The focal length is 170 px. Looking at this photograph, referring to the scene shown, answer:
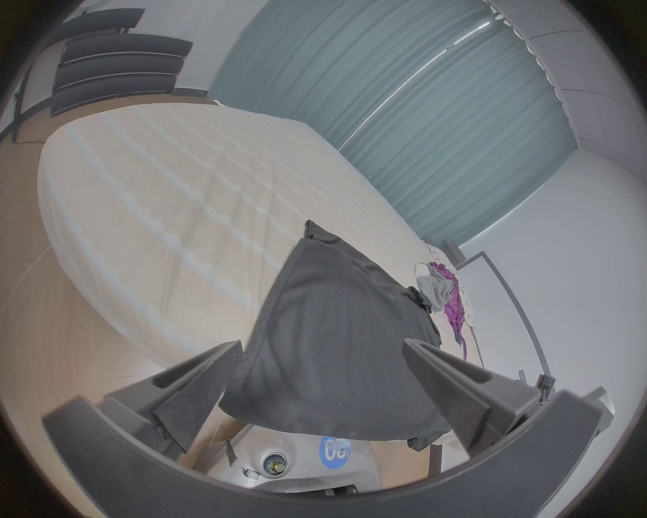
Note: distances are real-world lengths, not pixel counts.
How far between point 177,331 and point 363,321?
11.23 inches

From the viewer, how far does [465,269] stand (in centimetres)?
151.3

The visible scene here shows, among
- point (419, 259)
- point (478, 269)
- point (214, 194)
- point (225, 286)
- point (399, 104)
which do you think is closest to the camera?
point (225, 286)

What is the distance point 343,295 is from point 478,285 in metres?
1.701

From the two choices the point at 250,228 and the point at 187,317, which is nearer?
the point at 187,317

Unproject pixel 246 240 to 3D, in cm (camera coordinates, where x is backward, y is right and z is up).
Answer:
(-24.0, -11.0, 2.6)

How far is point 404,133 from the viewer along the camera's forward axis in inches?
49.39

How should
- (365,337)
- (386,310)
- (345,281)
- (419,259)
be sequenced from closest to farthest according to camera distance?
(365,337), (345,281), (386,310), (419,259)

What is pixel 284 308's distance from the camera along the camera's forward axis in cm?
22.2

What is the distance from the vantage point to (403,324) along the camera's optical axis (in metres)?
0.407

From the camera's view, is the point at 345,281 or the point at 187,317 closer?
the point at 187,317

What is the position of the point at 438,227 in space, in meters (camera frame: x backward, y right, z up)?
(-1.707, 1.292, 0.352)

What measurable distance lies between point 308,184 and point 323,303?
360 mm

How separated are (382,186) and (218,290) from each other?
174.6cm

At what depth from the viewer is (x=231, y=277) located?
19.8cm

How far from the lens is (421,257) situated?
3.443ft

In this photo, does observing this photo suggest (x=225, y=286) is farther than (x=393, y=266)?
No

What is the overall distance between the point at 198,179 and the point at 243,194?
8.1 centimetres

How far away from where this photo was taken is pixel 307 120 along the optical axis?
53.83 inches

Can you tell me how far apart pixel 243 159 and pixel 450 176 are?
182.0 cm

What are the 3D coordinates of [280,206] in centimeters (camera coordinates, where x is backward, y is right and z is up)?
(-34.2, -8.4, 10.5)

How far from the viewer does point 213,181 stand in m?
0.250

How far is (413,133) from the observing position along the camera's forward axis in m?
1.232
